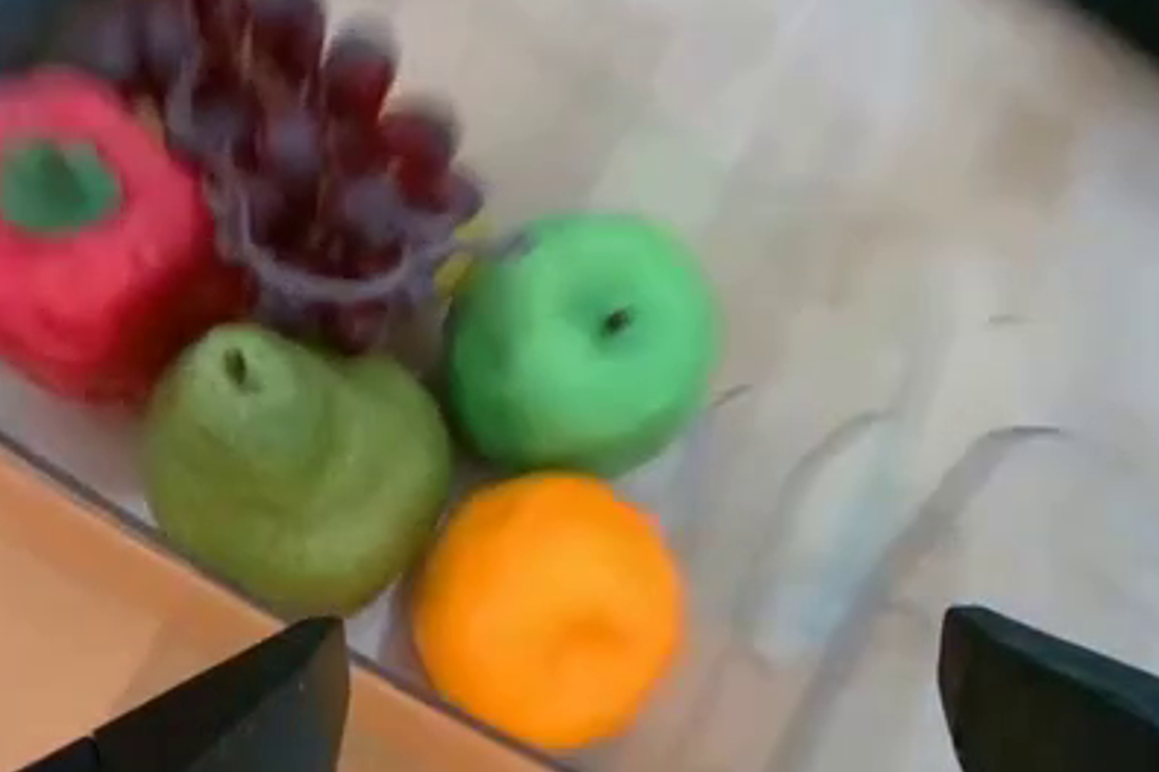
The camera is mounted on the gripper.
**Question:** After turning the image a quarter turn counterclockwise, would the pear sit above or below the orange at column 544, row 612?
**Answer:** below

**Question:** In image pixels, stepping by dx = x of the orange at column 544, row 612 minus x of the pear moves you which way, left or right?
**Answer:** right

**Question:** Rotate this image 180 degrees: would the pear then appear lower than the orange at column 544, row 612?
**Answer:** yes

